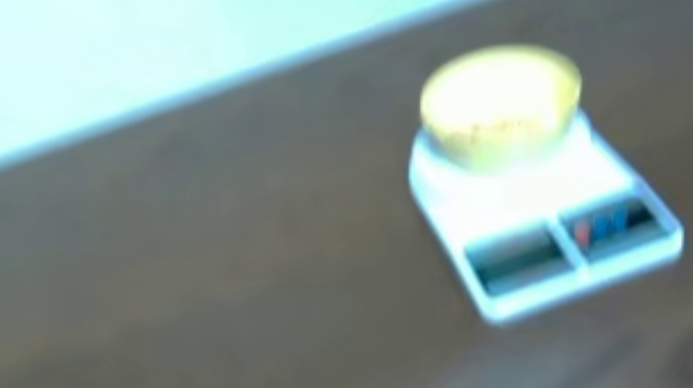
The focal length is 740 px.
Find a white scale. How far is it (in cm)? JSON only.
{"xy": [555, 225], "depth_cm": 53.5}
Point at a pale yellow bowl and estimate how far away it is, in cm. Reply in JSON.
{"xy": [501, 98], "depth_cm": 59.5}
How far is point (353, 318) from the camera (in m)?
0.54
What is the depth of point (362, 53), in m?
0.82
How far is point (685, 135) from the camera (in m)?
0.61
